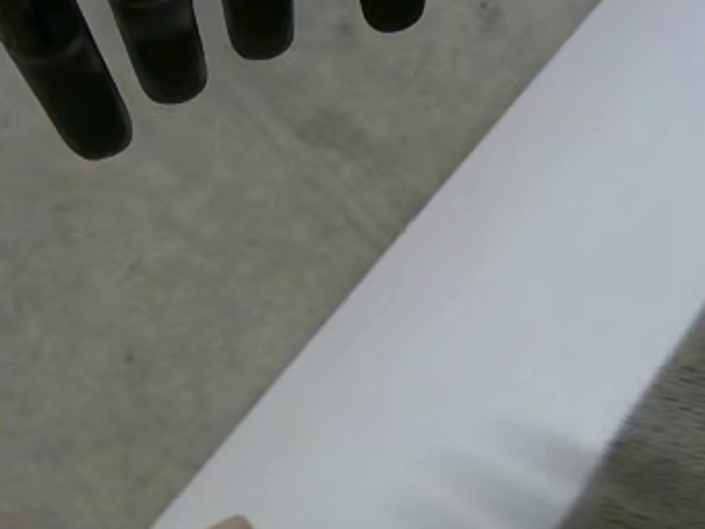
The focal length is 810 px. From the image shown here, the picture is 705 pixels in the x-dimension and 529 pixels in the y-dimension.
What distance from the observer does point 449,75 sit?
0.715m

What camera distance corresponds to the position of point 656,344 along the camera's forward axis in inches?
12.46

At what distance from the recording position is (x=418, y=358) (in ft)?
1.566

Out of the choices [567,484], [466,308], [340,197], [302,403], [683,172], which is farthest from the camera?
[340,197]

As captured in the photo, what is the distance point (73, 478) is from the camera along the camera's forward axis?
618 mm

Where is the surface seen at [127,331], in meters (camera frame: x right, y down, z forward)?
(-0.171, 0.052, 0.630)

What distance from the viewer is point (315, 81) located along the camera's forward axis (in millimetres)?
674

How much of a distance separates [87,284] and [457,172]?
31.3 cm

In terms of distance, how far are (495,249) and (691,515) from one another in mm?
283

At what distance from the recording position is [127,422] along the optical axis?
24.83 inches

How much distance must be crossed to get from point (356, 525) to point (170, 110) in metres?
0.375

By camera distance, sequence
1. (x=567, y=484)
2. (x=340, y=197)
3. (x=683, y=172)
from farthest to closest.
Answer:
(x=340, y=197) → (x=683, y=172) → (x=567, y=484)

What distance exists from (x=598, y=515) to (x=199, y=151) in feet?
1.508

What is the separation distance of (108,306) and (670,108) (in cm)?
41.8

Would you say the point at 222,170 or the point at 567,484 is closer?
the point at 567,484

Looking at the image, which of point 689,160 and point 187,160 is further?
point 187,160

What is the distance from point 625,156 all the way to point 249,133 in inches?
12.14

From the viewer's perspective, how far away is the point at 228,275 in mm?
654

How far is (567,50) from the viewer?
2.384ft

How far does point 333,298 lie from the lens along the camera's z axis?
68.3 centimetres

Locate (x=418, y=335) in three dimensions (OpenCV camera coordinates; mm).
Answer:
(41, 44, 501)

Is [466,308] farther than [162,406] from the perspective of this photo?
No

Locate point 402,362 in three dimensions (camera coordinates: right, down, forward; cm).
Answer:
(3.0, 6.0, 49.1)
